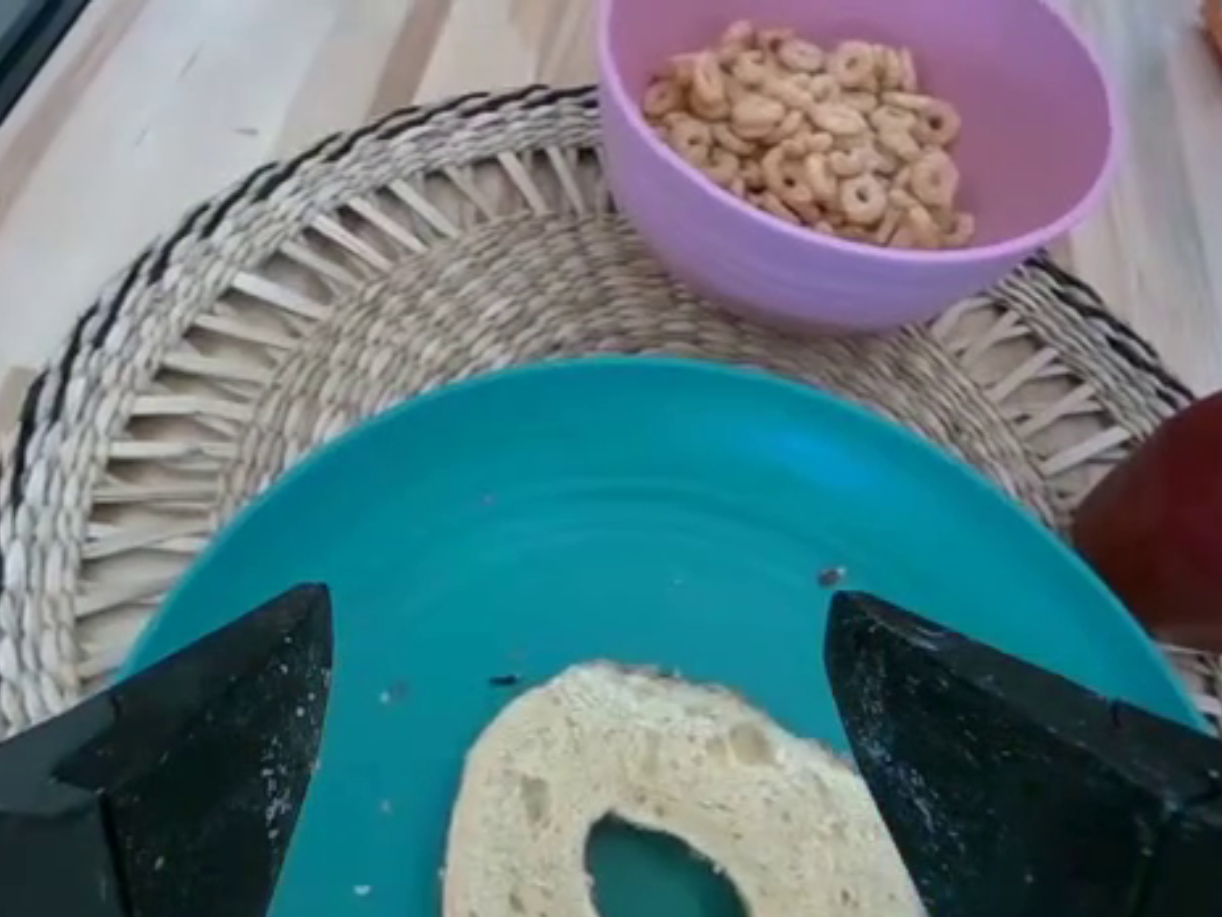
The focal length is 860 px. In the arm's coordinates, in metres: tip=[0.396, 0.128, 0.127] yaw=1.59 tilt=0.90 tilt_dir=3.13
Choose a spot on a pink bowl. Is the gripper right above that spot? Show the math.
Pink bowl: at (851, 146)
Spot straight below the gripper: (536, 779)
Gap right in the image ≈ 0.102 m
Gap up in the image ≈ 0.189 m
Image right, in the arm's axes = (cos(yaw), sin(yaw)) = (cos(1.59), sin(1.59)) = (-0.019, 1.000)
Image up, in the arm's axes = (-sin(yaw), cos(yaw)) = (-1.000, -0.019)
Move = gap right × image right + gap up × image up = 0.102 × (-0.019, 1.000) + 0.189 × (-1.000, -0.019) = (-0.191, 0.098) m
Goal = tip + move = (0.396, 0.128) + (-0.191, 0.098) = (0.205, 0.226) m
Length of the move = √((-0.191)² + 0.098²) = 0.215 m
Lined up (within 0.02 m)? 0.215 ≥ 0.02, so no
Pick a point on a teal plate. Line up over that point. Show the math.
Teal plate: at (522, 515)
Spot straight below the gripper: (536, 779)
Gap right in the image ≈ -0.002 m
Gap up in the image ≈ 0.072 m
Image right, in the arm's axes = (cos(yaw), sin(yaw)) = (cos(1.59), sin(1.59)) = (-0.019, 1.000)
Image up, in the arm's axes = (-sin(yaw), cos(yaw)) = (-1.000, -0.019)
Move = gap right × image right + gap up × image up = -0.002 × (-0.019, 1.000) + 0.072 × (-1.000, -0.019) = (-0.072, -0.003) m
Goal = tip + move = (0.396, 0.128) + (-0.072, -0.003) = (0.324, 0.125) m
Length of the move = √((-0.072)² + (-0.003)²) = 0.072 m
Already lined up (within 0.02 m)? 0.072 ≥ 0.02, so no
